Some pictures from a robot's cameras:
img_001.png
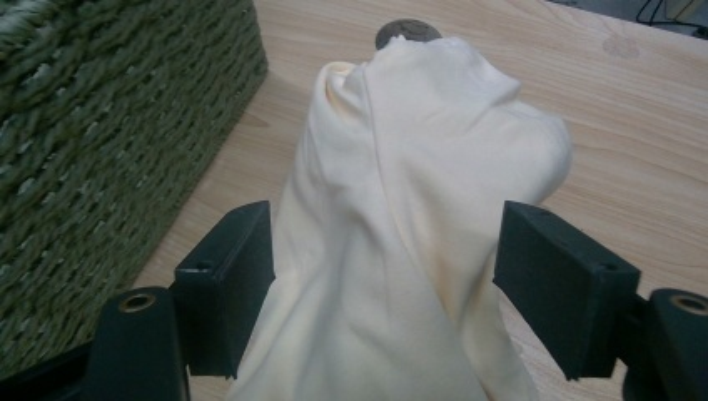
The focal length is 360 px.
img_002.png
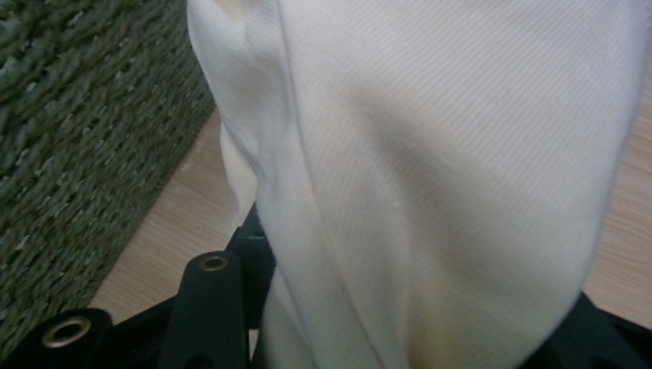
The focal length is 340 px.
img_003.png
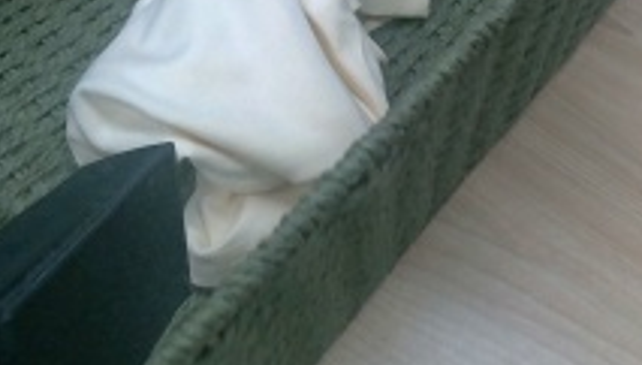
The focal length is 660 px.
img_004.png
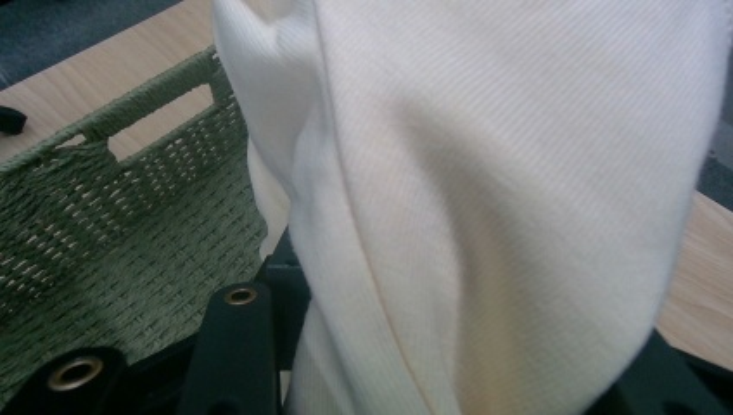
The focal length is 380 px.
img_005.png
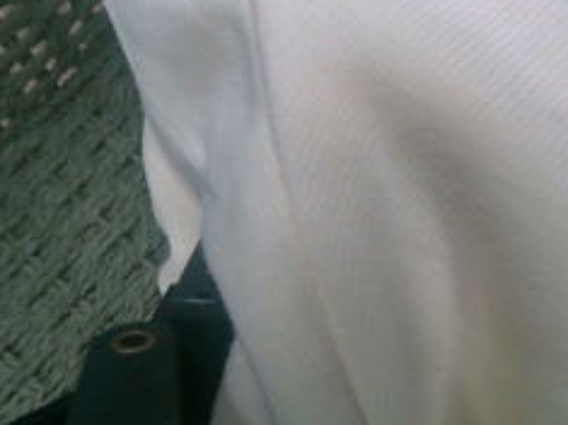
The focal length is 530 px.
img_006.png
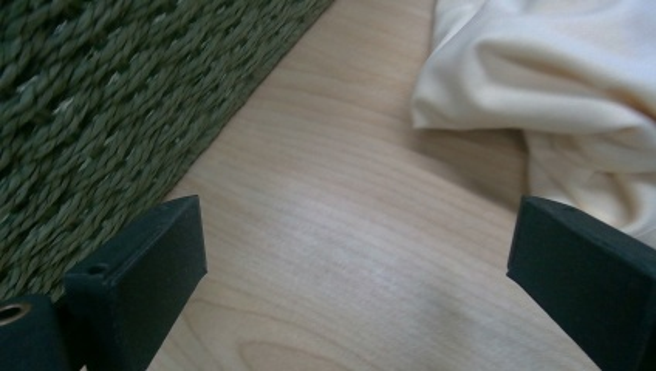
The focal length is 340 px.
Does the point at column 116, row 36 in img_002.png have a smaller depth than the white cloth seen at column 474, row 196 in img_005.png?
No
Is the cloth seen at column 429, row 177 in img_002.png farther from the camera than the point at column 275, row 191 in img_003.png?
No
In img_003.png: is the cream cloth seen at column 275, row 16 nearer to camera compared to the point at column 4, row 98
Yes
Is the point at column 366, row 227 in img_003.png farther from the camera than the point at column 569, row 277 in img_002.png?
Yes
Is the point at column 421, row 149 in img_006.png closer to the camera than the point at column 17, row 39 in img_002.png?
No
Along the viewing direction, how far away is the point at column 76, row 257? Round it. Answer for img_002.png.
6 inches
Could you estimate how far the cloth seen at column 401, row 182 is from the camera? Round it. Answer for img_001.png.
5 inches
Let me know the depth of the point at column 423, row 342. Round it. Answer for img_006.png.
5 inches
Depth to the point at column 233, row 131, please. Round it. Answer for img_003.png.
9 inches
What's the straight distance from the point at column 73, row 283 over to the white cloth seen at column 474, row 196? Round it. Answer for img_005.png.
6 inches
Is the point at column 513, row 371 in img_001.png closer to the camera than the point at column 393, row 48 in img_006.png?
Yes
